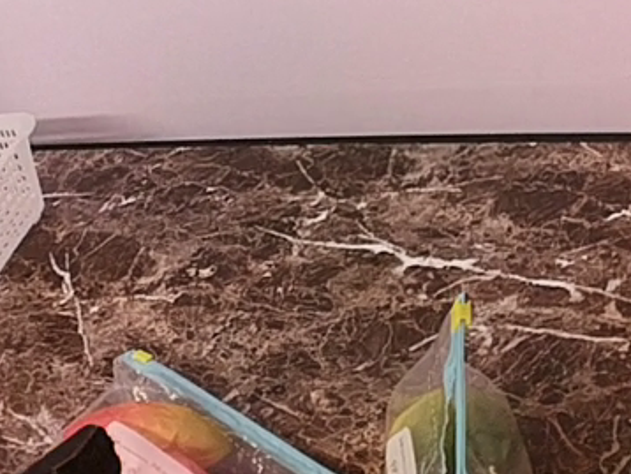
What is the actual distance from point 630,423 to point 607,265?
129 mm

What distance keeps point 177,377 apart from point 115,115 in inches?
16.27

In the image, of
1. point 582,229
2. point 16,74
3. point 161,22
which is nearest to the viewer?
point 582,229

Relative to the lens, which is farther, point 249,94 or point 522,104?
point 249,94

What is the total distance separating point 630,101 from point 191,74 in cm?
44.7

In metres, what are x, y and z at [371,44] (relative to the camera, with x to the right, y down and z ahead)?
(0.050, -0.176, 0.535)

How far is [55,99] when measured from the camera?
2.353ft

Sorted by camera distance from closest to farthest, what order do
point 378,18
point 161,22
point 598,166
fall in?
point 598,166, point 378,18, point 161,22

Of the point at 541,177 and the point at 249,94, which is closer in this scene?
the point at 541,177

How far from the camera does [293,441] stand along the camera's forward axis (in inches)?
15.00

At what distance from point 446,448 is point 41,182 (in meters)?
0.607

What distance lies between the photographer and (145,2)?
569 millimetres

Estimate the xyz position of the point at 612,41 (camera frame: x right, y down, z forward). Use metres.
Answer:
(0.256, -0.166, 0.458)

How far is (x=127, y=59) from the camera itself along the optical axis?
63.2 centimetres

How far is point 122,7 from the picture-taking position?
583 mm

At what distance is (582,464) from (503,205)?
229mm

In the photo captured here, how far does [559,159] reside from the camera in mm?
494

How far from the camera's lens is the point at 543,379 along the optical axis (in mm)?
361

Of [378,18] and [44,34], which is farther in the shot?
[44,34]

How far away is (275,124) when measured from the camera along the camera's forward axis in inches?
25.17

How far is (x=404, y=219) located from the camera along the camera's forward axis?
49.3cm

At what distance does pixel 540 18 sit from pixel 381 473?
38.1 centimetres

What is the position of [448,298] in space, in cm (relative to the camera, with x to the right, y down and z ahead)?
(9.5, 4.5, 42.8)
